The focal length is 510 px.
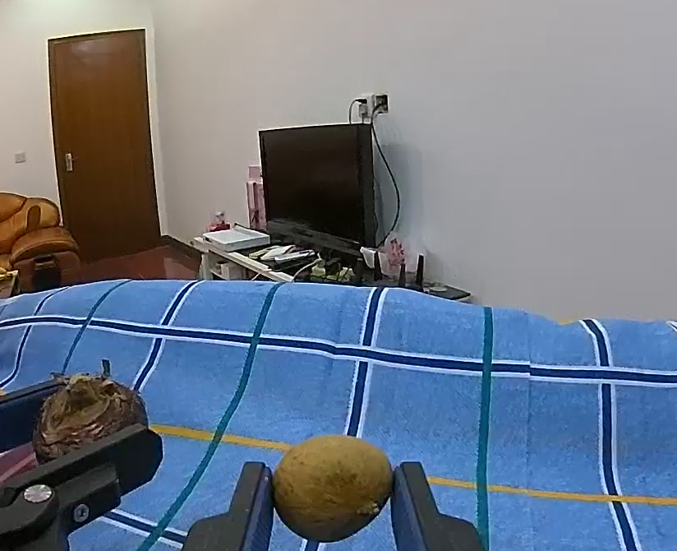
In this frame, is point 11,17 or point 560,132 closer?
point 560,132

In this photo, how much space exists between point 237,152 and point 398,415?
9.031 feet

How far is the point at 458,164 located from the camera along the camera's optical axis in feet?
5.038

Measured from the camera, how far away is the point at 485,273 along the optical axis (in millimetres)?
1512

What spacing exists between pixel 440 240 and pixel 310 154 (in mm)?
658

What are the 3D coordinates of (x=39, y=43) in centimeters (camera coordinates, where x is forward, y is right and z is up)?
(341.8, -247.6, 206.5)

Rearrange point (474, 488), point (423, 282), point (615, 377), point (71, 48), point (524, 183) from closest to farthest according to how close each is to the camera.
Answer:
1. point (474, 488)
2. point (615, 377)
3. point (524, 183)
4. point (423, 282)
5. point (71, 48)

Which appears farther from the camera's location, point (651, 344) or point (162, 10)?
point (162, 10)

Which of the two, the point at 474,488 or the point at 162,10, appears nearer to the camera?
the point at 474,488

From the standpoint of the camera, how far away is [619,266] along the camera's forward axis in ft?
3.715

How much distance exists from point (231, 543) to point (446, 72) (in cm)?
162.2

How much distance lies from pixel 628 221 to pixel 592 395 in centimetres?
103.0

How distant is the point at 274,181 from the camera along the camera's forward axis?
2.233m

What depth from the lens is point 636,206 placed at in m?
1.070

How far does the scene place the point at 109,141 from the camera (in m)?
3.967

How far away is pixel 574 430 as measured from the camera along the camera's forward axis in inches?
10.11

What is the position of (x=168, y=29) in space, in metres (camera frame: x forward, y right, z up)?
(3.599, -1.349, 2.045)

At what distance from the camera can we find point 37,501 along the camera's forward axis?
0.299 feet

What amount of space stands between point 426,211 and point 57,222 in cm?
296.8

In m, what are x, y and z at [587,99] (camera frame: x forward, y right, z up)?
(1.127, 0.628, 0.467)

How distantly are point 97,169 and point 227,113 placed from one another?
1748 millimetres

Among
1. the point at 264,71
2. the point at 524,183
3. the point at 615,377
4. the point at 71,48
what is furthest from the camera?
the point at 71,48

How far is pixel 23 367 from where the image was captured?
0.372 meters
